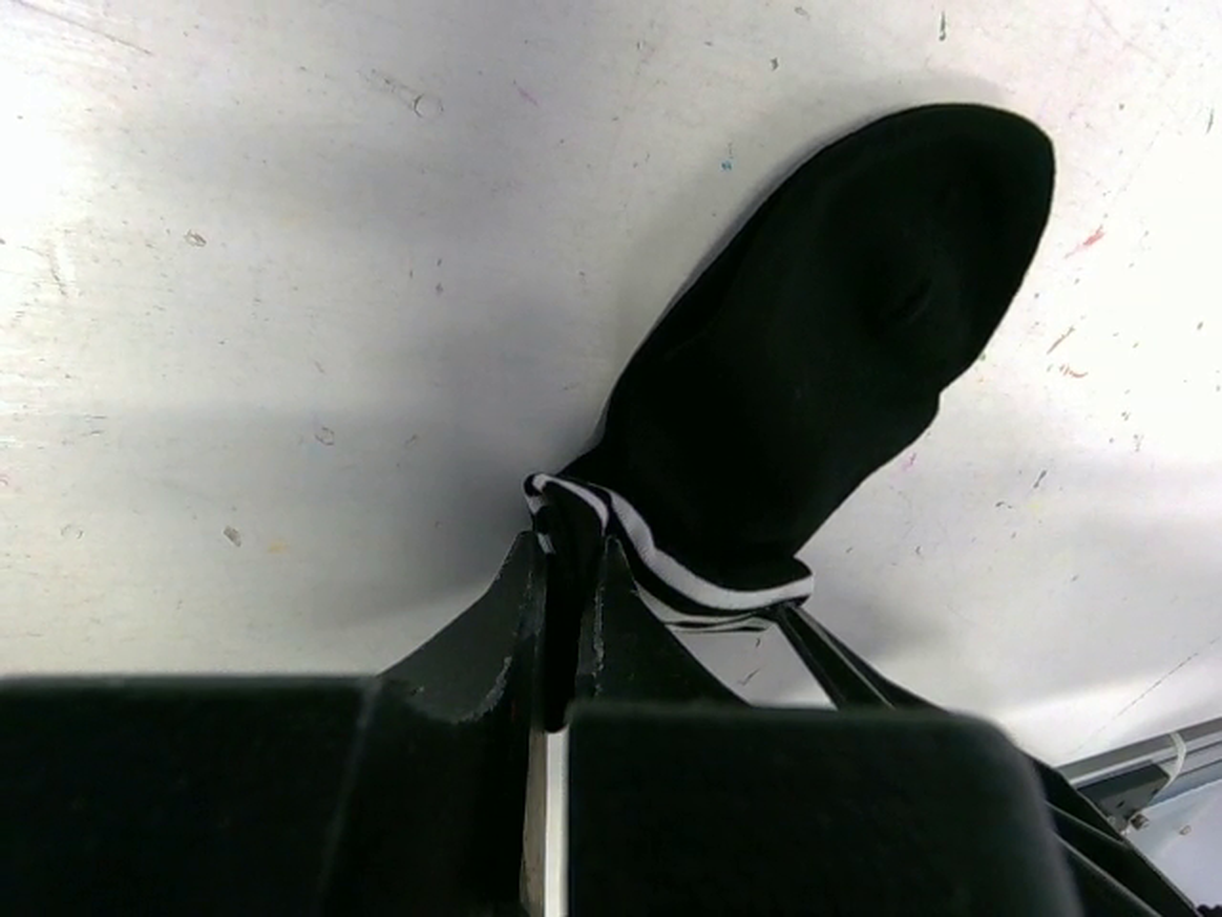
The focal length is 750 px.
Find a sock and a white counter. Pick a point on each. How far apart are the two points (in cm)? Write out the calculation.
Sock: pixel (825, 373), depth ≈ 15.8 cm
White counter: pixel (289, 230), depth ≈ 10.7 cm
Offset in the image plane ≈ 9.3 cm
Depth offset = 15.8 − 10.7 = 5.1 cm
Distance = √(offset in the image plane² + depth offset²) = √(9.3² + 5.1²) = 10.6 cm
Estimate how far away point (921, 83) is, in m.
0.137
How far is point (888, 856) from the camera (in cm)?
2.9
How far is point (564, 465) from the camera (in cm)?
15.0
